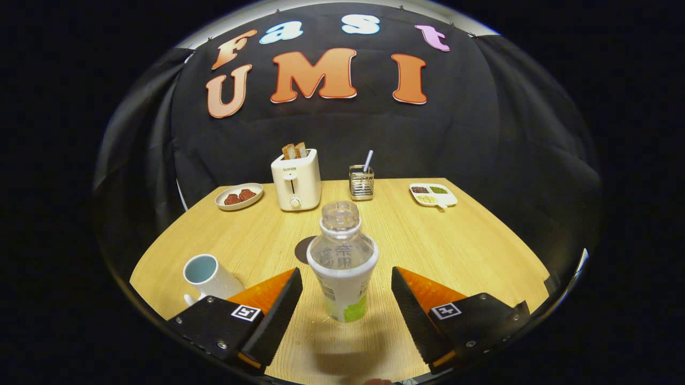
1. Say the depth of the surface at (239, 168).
The camera sees the surface at (239, 168) at a depth of 0.71 m.
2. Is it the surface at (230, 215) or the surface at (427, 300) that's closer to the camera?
In the depth comparison of the surface at (230, 215) and the surface at (427, 300), the closer one is the surface at (427, 300).
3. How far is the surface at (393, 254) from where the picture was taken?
The distance from the camera to the surface at (393, 254) is 0.30 m.
